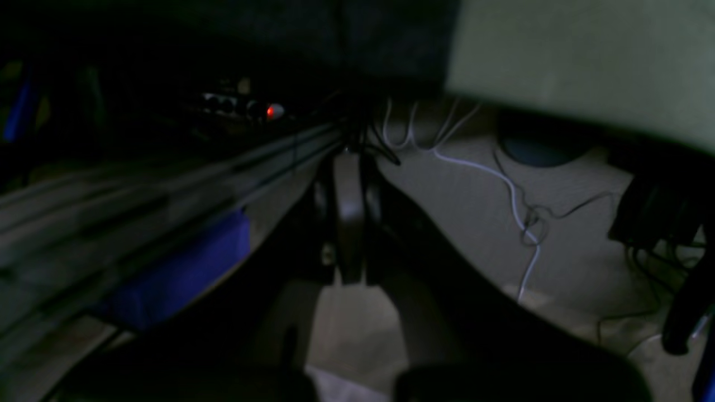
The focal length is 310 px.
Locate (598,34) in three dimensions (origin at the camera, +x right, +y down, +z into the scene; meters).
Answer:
(0.059, -0.041, 0.074)

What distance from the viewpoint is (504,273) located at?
872 mm

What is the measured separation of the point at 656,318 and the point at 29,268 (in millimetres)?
1218

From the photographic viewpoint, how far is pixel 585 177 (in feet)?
2.472

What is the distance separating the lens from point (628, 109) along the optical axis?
0.078 m

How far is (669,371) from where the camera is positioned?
858mm

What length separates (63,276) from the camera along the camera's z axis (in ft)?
0.571

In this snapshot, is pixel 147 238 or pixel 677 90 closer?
pixel 677 90

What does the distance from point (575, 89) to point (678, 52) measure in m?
0.022

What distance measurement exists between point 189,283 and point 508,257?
32.57 inches

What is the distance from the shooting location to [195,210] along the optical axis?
258 millimetres

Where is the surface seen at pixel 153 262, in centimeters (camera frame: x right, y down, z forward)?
(-15.4, 4.6, 22.9)

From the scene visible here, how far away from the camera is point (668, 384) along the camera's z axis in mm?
873

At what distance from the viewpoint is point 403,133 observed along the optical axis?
32.53 inches

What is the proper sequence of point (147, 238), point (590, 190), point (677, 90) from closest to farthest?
point (677, 90)
point (147, 238)
point (590, 190)

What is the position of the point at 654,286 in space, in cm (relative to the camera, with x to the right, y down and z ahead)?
(77.8, 22.4, 79.3)

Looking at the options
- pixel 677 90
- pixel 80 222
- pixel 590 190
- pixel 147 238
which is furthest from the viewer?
pixel 590 190

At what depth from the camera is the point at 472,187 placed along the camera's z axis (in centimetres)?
82.5

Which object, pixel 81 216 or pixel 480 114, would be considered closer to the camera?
pixel 81 216

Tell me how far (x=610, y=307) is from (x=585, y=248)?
199mm

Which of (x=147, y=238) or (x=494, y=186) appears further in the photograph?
(x=494, y=186)

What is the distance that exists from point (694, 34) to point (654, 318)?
1105mm
